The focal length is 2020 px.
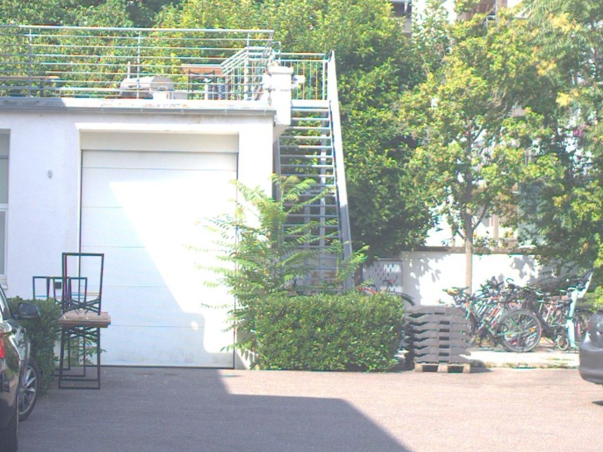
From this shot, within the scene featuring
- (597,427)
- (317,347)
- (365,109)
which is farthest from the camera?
(365,109)

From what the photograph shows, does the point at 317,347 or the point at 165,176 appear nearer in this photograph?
the point at 317,347

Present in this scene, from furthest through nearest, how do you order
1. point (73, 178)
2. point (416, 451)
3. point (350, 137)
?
point (350, 137) → point (73, 178) → point (416, 451)

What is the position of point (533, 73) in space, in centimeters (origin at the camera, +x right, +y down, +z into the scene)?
(428, -280, 3739)

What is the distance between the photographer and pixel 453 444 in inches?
666

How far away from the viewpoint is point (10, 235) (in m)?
31.3

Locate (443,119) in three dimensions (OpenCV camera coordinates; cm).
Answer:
(266, -198, 3804)

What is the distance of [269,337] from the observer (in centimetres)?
3058

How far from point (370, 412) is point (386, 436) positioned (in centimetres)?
247

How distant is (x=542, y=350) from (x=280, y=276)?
16.2 feet

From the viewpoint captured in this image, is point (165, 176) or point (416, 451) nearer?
point (416, 451)

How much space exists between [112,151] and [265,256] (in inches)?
121

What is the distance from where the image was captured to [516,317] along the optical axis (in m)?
33.4

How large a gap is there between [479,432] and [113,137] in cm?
1419

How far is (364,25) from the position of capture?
42.3 metres

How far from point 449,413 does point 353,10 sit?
72.8 ft

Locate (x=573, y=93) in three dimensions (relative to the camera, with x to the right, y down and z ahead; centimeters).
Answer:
(508, -247, 3792)

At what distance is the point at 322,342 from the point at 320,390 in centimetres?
560

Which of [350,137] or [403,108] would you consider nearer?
[350,137]

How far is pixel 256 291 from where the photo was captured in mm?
30423

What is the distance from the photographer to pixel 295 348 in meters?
28.8

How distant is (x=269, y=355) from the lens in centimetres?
3070

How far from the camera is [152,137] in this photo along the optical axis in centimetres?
3132
